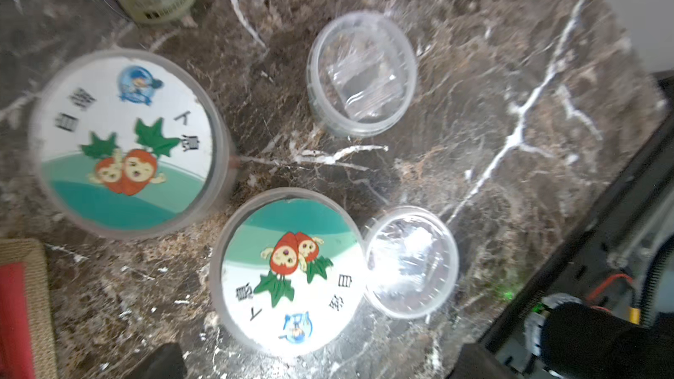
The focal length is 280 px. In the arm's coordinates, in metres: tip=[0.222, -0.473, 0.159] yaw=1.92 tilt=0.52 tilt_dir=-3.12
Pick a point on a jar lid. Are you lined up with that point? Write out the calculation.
Jar lid: at (288, 257)
Spot straight below the gripper: (301, 304)
Error right in the picture ≈ -0.006 m
Error up in the picture ≈ 0.024 m
Picture right, in the arm's axes = (cos(yaw), sin(yaw)) = (cos(1.92), sin(1.92)) = (-0.342, 0.940)
Picture up, in the arm's axes = (-sin(yaw), cos(yaw)) = (-0.940, -0.342)
Move = error right · picture right + error up · picture up = -0.006 · (-0.342, 0.940) + 0.024 · (-0.940, -0.342) = (-0.021, -0.014) m
Goal = tip + move = (0.222, -0.473) + (-0.021, -0.014) = (0.201, -0.487) m
Distance to move = √((-0.021)² + (-0.014)²) = 0.025 m
Lined up (within 0.02 m)? 0.025 ≥ 0.02, so no
